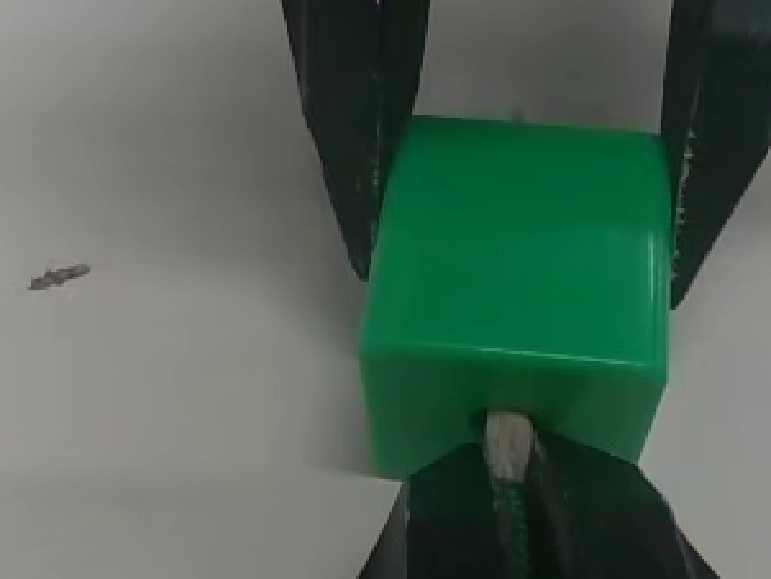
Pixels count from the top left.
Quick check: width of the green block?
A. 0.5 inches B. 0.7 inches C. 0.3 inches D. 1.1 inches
D. 1.1 inches
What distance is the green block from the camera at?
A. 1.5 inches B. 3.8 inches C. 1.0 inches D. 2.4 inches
B. 3.8 inches
